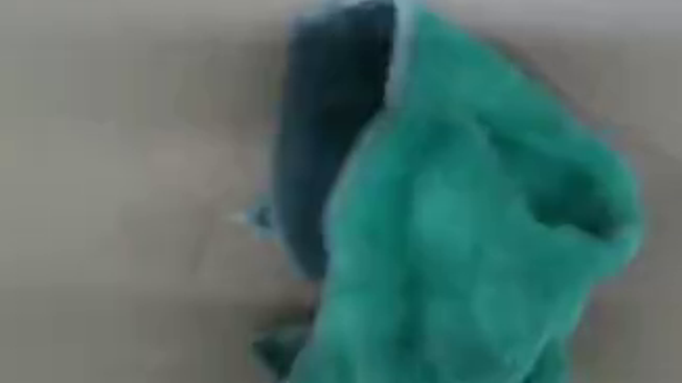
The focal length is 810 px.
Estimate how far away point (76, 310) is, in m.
0.249
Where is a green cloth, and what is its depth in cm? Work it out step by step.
Position in the image: (482, 210)
Opposite edges: (325, 225), (578, 320)
Span in pixels = √((578 - 325)² + (320 - 225)²) = 270 px
True span ≈ 6.9 cm
Distance from the camera = focal length · true span / span in pixels = 810 · 6.9 / 270 = 20.7 cm
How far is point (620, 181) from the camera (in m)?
0.214
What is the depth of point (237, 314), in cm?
24.8
